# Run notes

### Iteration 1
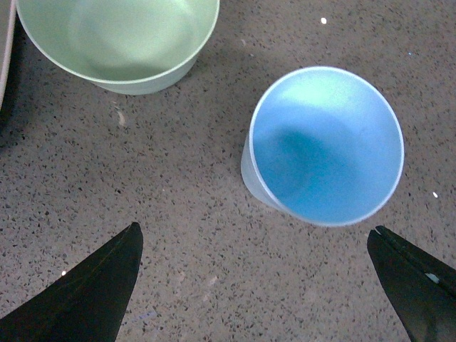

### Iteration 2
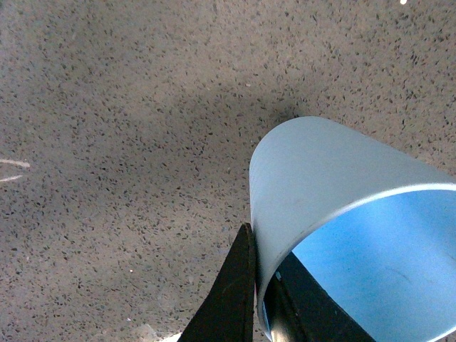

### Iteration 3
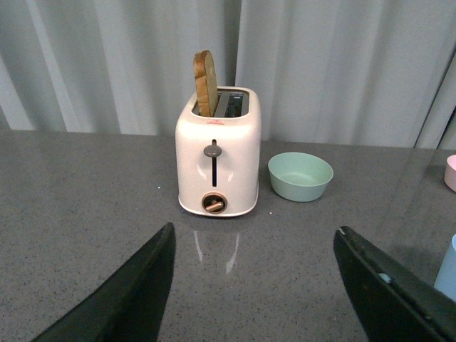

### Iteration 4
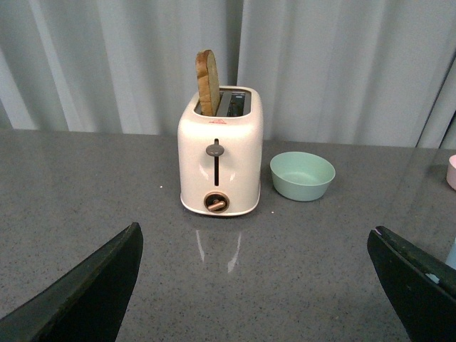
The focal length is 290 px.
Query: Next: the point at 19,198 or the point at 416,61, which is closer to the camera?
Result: point at 19,198
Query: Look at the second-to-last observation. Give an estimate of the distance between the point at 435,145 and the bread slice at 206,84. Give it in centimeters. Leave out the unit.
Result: 63.2
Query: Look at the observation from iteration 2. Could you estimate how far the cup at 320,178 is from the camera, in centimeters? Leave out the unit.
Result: 8.0
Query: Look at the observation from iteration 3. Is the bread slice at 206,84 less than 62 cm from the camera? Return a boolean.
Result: true
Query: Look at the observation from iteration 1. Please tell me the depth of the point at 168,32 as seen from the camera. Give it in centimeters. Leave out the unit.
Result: 21.3
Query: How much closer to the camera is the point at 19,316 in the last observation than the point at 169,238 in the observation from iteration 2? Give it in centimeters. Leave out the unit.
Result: 13.2
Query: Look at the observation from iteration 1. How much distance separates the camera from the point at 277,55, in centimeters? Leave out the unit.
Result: 22.9
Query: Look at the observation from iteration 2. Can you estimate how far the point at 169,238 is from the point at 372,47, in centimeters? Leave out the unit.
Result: 17.9
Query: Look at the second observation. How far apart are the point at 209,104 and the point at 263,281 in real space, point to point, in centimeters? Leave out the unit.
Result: 13.5
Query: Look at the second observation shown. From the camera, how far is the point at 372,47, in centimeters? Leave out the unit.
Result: 17.6
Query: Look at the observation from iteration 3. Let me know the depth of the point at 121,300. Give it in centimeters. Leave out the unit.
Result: 6.4
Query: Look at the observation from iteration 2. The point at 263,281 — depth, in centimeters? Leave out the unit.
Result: 7.6
